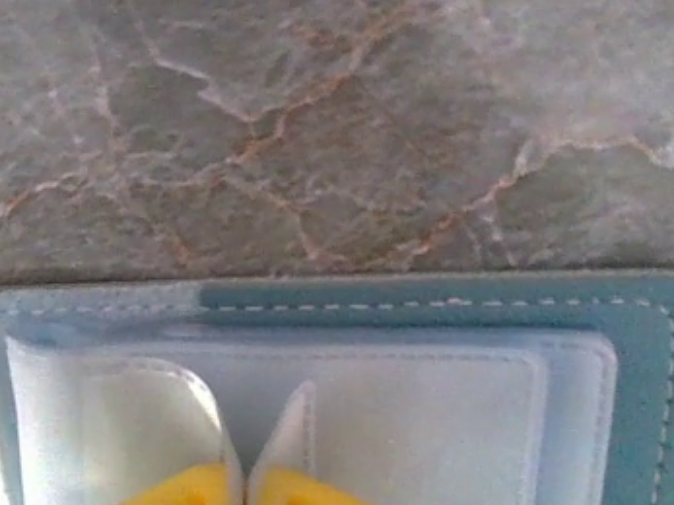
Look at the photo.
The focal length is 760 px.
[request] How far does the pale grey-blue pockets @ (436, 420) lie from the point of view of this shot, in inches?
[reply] 3.8 inches
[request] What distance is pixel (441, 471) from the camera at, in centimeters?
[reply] 9.9 centimeters
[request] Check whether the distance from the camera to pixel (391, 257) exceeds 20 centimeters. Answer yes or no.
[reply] No
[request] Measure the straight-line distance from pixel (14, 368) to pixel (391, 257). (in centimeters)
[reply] 4.9 centimeters
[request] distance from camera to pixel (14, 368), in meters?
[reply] 0.092 meters
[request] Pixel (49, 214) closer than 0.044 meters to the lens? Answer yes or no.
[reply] No
